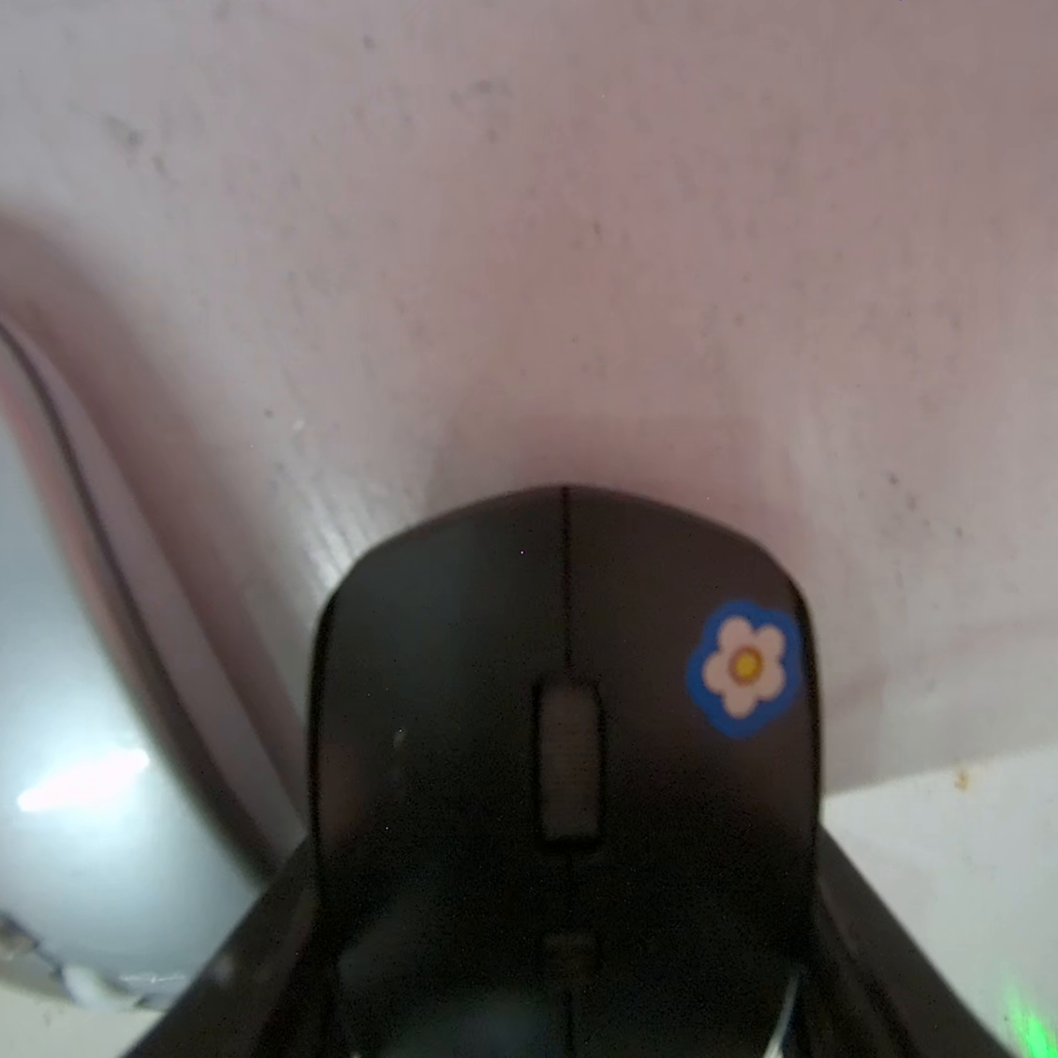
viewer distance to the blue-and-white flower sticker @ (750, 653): 0.068 m
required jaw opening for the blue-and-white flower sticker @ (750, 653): 0.013 m
